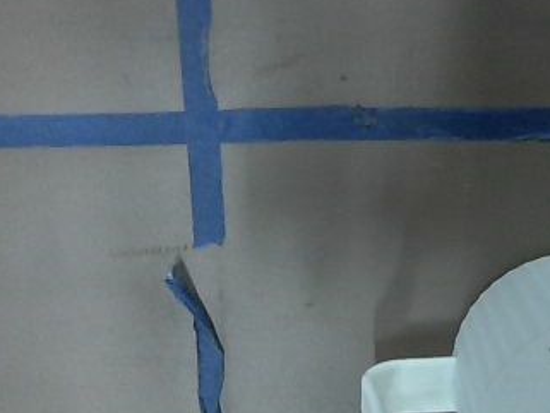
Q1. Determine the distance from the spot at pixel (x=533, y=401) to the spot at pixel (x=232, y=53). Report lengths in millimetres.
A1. Close to 118 millimetres.

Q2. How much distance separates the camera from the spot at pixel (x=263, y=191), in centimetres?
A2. Looks like 22.5 centimetres.

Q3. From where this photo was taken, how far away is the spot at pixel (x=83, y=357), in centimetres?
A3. I'd estimate 24.4 centimetres.

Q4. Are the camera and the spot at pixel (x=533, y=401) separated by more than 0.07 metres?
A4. yes

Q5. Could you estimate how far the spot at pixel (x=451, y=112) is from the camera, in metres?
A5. 0.215 metres.

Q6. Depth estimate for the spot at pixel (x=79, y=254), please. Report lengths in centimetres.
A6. Maybe 23.5 centimetres.

